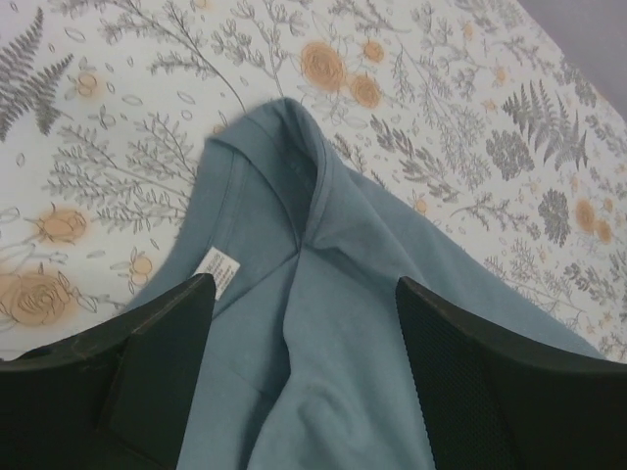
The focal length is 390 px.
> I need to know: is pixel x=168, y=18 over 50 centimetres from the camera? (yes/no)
No.
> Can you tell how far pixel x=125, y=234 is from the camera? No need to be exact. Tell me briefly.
That's 21 centimetres.
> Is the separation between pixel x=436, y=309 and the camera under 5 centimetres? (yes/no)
No.
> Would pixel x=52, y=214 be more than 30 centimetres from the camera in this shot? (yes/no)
No.
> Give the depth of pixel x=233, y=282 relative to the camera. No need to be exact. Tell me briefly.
It's about 23 centimetres away.
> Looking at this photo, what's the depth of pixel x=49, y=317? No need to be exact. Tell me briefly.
Close to 19 centimetres.
